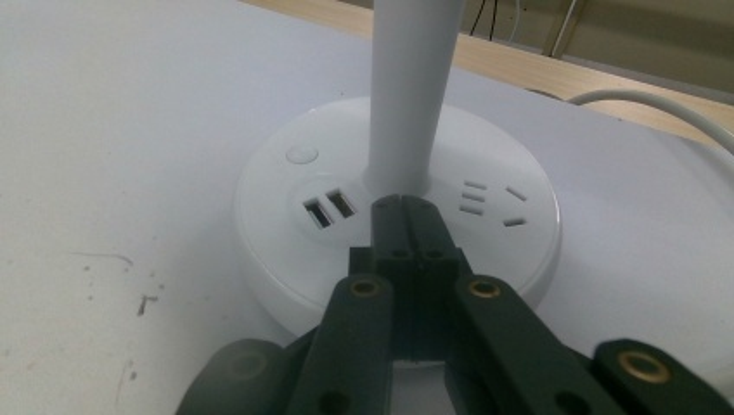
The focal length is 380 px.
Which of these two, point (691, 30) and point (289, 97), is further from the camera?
point (691, 30)

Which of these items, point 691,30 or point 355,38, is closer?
point 355,38

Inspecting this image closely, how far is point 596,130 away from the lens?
211 millimetres

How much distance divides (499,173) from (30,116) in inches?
9.71

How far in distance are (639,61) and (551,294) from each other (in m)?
1.370

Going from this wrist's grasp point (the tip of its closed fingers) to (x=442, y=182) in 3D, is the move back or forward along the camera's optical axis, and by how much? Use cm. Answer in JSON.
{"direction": "forward", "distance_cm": 2.2}

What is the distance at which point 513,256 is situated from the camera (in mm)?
114

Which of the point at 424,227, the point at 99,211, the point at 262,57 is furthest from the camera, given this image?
the point at 262,57

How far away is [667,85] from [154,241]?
4.917 feet

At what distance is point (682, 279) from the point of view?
145 mm

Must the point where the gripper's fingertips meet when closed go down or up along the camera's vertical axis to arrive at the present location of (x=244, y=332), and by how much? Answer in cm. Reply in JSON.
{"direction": "down", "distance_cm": 3.6}

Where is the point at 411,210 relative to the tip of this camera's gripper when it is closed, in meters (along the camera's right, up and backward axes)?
(0.003, 0.006, 0.016)

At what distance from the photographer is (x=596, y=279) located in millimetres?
145

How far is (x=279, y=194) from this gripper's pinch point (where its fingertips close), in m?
0.043

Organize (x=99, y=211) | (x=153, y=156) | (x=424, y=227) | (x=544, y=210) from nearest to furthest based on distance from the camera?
1. (x=424, y=227)
2. (x=544, y=210)
3. (x=99, y=211)
4. (x=153, y=156)

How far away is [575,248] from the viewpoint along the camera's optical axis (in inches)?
6.08

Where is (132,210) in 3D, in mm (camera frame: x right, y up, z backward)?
(-101, -1, -161)

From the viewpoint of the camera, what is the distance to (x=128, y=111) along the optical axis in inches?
8.34

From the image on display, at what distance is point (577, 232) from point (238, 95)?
0.640 feet

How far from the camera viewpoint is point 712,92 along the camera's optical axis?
1.133m

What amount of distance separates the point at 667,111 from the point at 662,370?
8.70 inches

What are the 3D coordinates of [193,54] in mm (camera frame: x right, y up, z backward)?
(-120, 106, -259)

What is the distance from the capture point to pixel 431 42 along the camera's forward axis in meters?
0.090

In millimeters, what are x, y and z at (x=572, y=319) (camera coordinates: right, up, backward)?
(73, -40, -133)

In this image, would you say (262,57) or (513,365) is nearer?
(513,365)

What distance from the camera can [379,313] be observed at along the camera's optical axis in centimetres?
6.3

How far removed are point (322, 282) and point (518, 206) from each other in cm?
7.1
